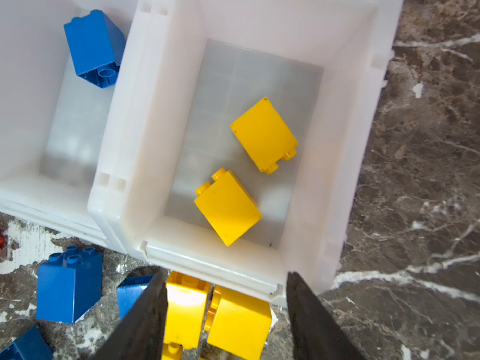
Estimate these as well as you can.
Query: how wide the yellow lego at 225,203 is? No need to be exact.
Result: 3 centimetres
Query: Please determine how far apart the yellow lego at 225,203 and the yellow brick at 237,324 are. No need to be exact.
Result: 8 centimetres
Query: How much distance separates the camera from the yellow lego at 225,203? No need to be exact.
Result: 16 centimetres
Query: Need depth of the blue lego at 95,39 from the camera. No need to be exact.
Result: 17 centimetres
